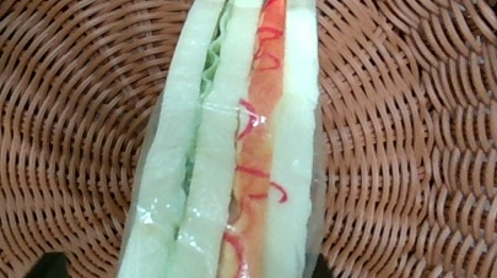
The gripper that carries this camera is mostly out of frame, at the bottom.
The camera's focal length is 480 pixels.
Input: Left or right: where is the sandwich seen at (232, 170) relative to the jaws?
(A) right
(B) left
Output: (A)
